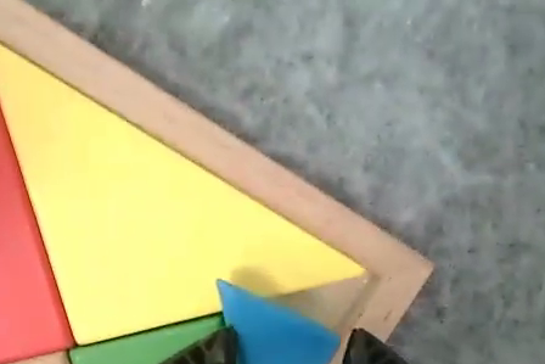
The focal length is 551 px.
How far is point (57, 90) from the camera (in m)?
0.12
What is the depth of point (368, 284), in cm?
13.4
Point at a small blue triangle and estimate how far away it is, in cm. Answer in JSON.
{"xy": [275, 349], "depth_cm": 12.3}
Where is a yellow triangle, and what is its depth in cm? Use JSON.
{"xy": [142, 198], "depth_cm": 12.4}
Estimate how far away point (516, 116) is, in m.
0.13
